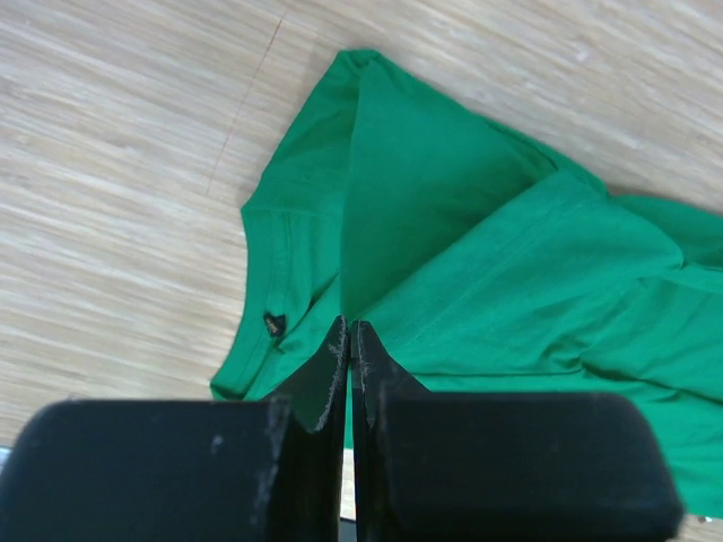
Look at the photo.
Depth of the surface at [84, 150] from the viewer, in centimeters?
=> 24.0 cm
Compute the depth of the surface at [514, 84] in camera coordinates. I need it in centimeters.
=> 24.2 cm
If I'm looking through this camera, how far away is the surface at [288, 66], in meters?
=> 0.230 m
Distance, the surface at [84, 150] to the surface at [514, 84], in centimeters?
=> 23.8 cm
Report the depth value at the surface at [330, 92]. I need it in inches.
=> 9.2 in
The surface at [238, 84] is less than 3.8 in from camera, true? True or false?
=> False
